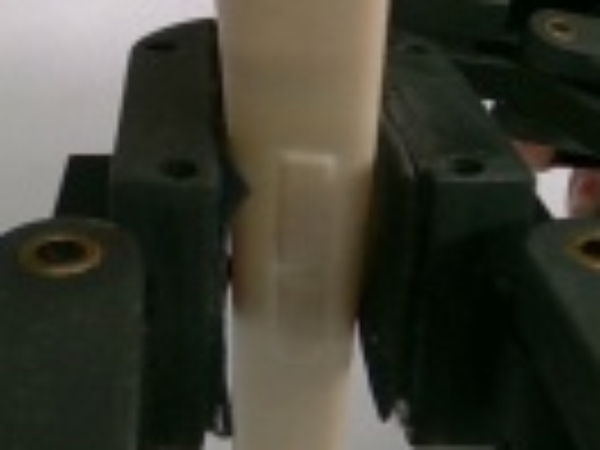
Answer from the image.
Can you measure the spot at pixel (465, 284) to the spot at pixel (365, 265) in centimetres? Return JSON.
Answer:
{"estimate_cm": 1.3}
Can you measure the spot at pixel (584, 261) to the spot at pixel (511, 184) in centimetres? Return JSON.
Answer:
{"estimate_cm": 1.0}
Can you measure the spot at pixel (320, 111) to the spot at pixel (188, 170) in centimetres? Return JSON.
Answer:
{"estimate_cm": 1.3}
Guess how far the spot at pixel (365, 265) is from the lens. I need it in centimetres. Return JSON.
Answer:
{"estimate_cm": 9.5}
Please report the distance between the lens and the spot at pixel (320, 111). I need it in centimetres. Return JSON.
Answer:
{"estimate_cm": 8.4}
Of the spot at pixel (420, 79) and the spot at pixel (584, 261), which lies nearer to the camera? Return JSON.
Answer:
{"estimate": "spot at pixel (584, 261)"}
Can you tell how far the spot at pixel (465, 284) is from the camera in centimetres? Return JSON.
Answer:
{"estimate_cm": 8.5}
